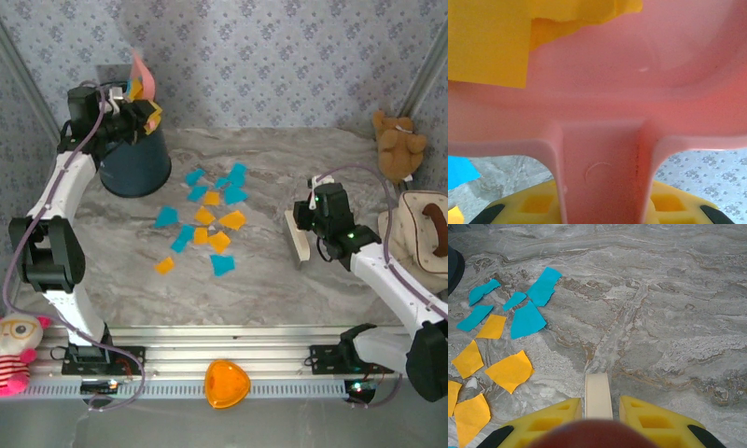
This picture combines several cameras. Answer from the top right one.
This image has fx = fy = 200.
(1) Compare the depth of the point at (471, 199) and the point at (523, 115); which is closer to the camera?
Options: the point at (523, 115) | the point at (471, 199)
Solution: the point at (523, 115)
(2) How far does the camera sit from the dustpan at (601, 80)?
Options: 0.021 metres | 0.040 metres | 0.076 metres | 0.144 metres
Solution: 0.076 metres
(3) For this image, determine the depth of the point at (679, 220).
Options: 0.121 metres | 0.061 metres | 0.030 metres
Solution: 0.061 metres
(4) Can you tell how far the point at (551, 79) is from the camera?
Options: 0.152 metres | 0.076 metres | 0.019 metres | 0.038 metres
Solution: 0.076 metres
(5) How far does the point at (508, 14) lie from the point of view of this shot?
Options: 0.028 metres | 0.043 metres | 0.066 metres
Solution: 0.066 metres
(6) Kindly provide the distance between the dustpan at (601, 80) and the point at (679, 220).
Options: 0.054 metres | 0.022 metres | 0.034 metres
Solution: 0.054 metres
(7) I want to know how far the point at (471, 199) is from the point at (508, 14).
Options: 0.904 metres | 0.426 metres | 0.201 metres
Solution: 0.426 metres
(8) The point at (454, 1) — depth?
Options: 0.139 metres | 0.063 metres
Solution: 0.063 metres
